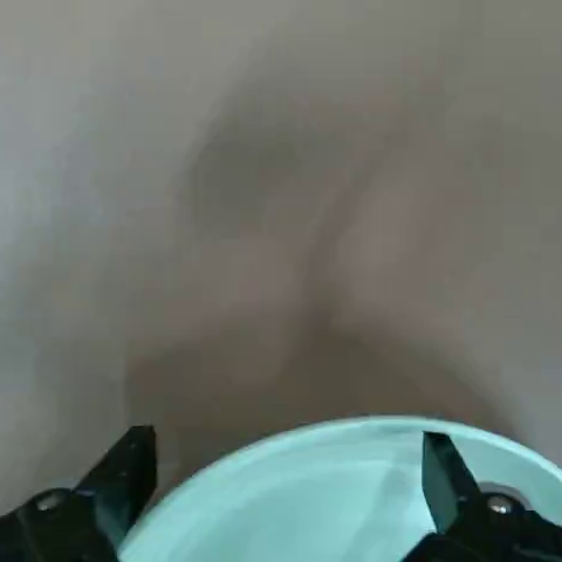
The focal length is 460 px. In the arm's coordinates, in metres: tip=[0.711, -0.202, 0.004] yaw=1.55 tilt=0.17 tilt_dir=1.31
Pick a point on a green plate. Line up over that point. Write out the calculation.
Green plate: pixel (326, 491)
Spot straight below the gripper: (291, 434)
Error right in the picture ~ 0.010 m
Error up in the picture ~ -0.018 m
Picture right, in the arm's axes = (cos(yaw), sin(yaw)) = (cos(1.55), sin(1.55)) = (0.021, 1.000)
Picture up, in the arm's axes = (-sin(yaw), cos(yaw)) = (-1.000, 0.021)
Move = error right * picture right + error up * picture up = 0.010 * (0.021, 1.000) + (-0.018) * (-1.000, 0.021) = (0.018, 0.010) m
Goal = tip + move = (0.711, -0.202) + (0.018, 0.010) = (0.729, -0.192) m
Length of the move = sqrt(0.018**2 + 0.010**2) = 0.021 m
Lined up to begin with (within 0.02 m)? 0.021 >= 0.02, so no
